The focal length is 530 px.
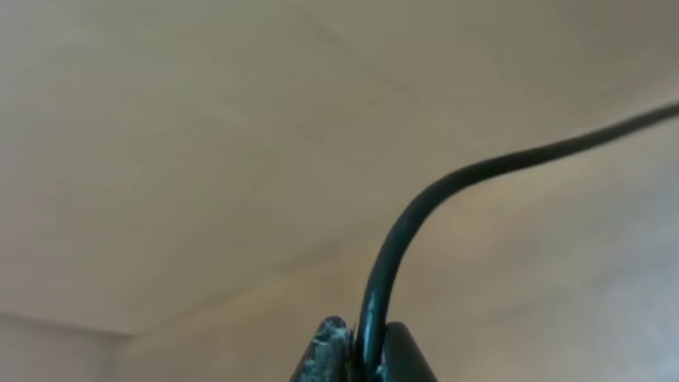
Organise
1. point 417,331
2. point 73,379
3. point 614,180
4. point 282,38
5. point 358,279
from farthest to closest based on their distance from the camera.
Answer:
1. point 73,379
2. point 358,279
3. point 417,331
4. point 614,180
5. point 282,38

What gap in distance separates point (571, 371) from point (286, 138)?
357 millimetres

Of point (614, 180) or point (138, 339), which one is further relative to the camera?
point (138, 339)

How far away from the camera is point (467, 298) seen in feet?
1.951

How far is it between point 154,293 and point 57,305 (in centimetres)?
17.2

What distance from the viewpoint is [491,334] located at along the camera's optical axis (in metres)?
0.557

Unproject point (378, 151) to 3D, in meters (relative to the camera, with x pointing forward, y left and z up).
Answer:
(0.568, -0.043, 0.043)

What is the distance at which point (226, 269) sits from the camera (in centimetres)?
80.5

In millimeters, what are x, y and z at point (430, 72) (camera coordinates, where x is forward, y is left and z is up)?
(470, -83, 109)

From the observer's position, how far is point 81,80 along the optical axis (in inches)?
18.51

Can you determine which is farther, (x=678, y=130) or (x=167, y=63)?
(x=678, y=130)

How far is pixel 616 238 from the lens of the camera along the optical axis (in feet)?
1.634

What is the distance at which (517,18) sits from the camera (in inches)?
16.46

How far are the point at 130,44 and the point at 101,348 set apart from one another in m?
0.852

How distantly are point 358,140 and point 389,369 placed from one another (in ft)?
1.585

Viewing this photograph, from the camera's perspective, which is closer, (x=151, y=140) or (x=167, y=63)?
(x=167, y=63)

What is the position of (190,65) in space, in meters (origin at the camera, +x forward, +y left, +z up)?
(0.458, 0.128, 0.109)

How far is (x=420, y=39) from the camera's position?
1.436 ft

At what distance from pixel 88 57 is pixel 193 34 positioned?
95mm

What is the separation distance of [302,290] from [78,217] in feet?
1.037

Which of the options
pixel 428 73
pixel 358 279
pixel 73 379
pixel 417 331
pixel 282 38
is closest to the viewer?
pixel 282 38

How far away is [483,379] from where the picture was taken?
1.790ft

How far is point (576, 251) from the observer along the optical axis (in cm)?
52.3
